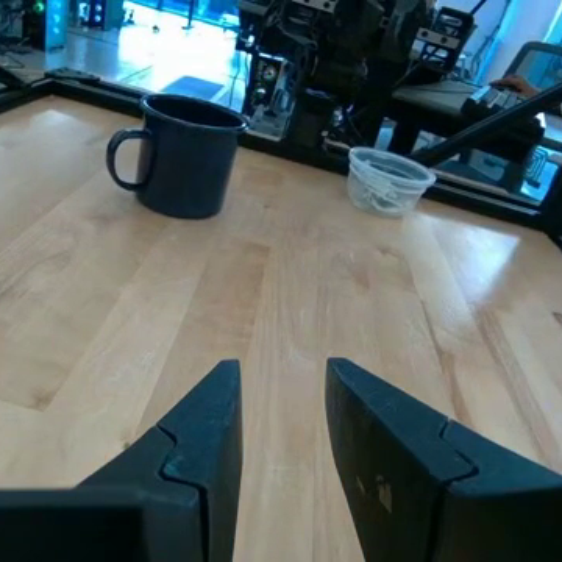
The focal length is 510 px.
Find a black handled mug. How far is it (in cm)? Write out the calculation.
Location: (189, 131)
Edge pixels: (113, 136), (229, 171)
Span in pixels = √((229 - 113)² + (171 - 136)²) = 121 px
Real span ≈ 10.9 cm
Depth = focal length · real span / span in pixels = 510 · 10.9 / 121 = 45.9 cm
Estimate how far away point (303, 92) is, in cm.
67.3
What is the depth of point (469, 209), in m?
0.714
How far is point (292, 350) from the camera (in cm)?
34.7
